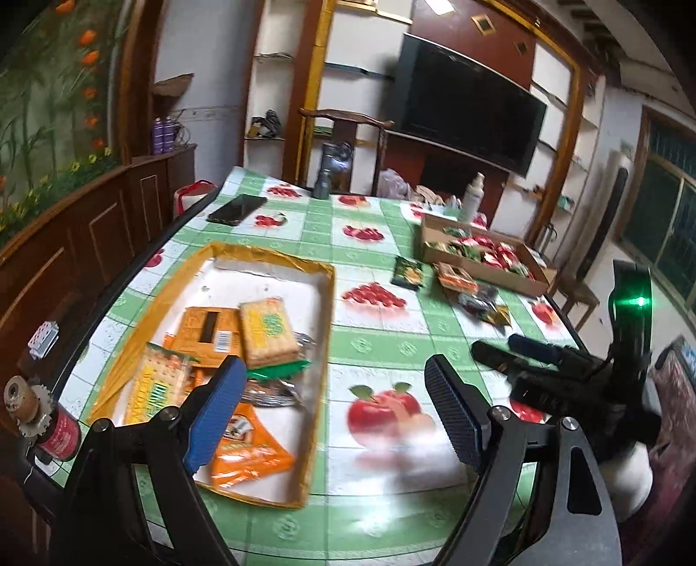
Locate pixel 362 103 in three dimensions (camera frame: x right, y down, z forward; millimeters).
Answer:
(176, -1147, 1408)

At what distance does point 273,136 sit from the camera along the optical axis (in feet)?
4.58

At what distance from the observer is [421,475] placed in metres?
0.19

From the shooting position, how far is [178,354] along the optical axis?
8.08 inches

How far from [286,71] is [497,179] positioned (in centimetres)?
173.6

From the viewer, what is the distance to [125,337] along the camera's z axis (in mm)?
244

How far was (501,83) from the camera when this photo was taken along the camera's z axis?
1.16 m

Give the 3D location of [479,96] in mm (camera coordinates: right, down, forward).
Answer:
(951, -1238, 1242)

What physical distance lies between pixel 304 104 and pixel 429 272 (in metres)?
1.39

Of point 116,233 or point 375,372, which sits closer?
point 375,372

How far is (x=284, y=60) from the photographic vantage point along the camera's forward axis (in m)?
1.16

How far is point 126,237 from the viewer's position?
42.20 inches

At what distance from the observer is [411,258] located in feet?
1.66

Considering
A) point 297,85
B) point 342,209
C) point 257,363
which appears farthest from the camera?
point 297,85

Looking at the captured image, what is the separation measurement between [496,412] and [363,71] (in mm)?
1821

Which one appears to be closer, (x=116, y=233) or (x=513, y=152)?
(x=116, y=233)

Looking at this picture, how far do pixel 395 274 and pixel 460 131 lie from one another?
156.9 centimetres
